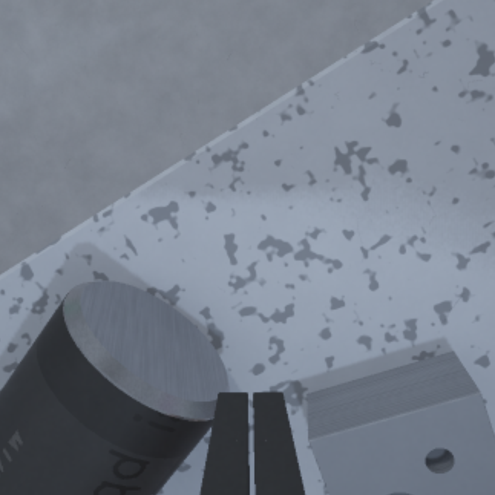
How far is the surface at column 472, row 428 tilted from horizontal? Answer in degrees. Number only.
0
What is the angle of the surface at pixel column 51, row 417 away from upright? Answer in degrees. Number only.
69
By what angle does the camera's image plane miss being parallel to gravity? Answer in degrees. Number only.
76
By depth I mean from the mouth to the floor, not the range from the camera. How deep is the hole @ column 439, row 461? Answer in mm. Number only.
9
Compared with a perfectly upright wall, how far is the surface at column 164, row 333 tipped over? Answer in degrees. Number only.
0
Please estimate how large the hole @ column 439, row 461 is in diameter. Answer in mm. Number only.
11
